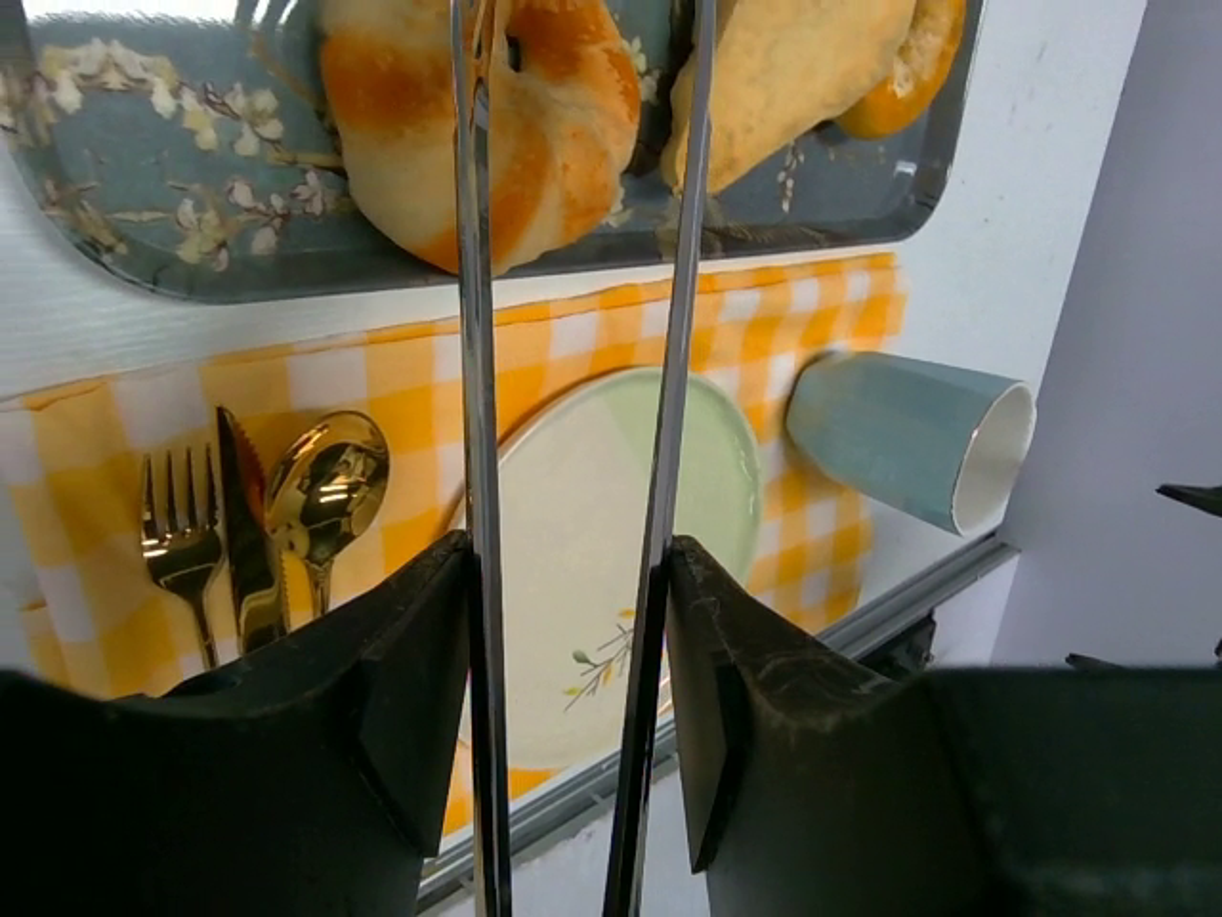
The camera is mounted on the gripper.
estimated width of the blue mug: 3 inches
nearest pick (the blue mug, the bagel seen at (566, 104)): the bagel
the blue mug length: 5 inches
